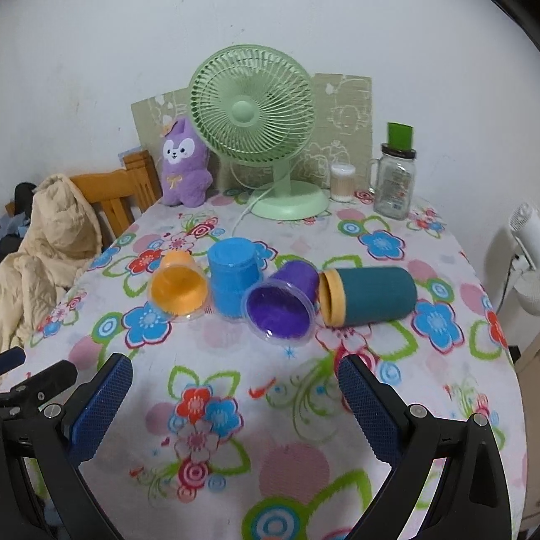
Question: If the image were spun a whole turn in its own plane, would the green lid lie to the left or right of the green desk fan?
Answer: Right

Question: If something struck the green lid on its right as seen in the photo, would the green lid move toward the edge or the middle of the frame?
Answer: The middle

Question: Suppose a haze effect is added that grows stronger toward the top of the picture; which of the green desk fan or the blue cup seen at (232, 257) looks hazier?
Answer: The green desk fan

